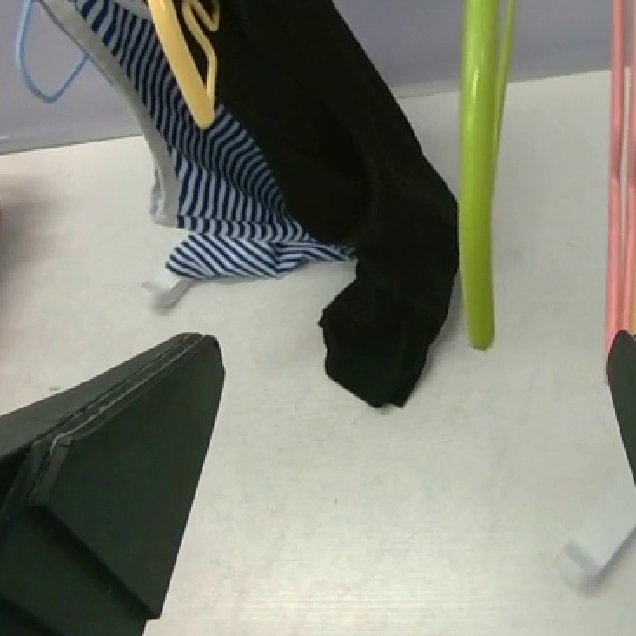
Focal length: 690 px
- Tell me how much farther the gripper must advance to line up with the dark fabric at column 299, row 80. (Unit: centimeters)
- 28.6 centimeters
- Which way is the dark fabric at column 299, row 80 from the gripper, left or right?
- Left
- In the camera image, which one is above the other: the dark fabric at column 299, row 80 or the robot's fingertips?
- The dark fabric at column 299, row 80
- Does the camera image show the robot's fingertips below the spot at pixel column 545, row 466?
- No
